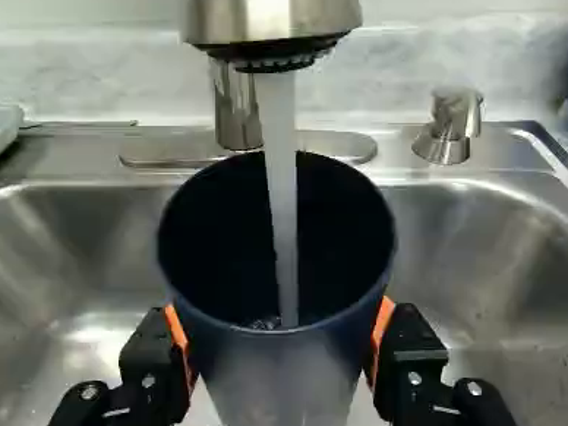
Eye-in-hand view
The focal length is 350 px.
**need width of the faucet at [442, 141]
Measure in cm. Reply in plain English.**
The faucet at [442, 141] measures 4.2 cm across.

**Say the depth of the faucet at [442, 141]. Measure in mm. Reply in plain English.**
The faucet at [442, 141] is at a depth of 326 mm.

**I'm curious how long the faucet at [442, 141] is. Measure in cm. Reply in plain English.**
In the real world, the longest dimension of the faucet at [442, 141] is about 6.8 cm.

